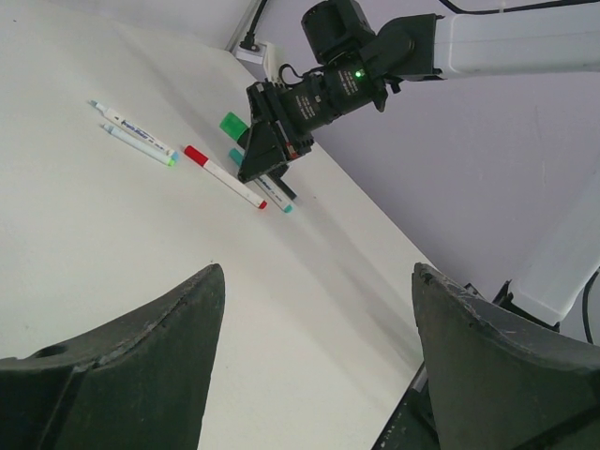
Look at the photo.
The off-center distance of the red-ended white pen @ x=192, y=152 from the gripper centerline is 16.0 centimetres to the left.
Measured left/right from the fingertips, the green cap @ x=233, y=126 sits 11.4 centimetres to the left.
